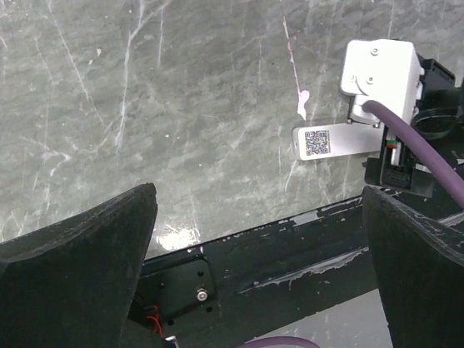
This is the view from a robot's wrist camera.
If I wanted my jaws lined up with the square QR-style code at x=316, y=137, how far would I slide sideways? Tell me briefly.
Looks like 0.051 m to the right.
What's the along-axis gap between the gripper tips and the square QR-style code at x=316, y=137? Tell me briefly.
Approx. 0.175 m.
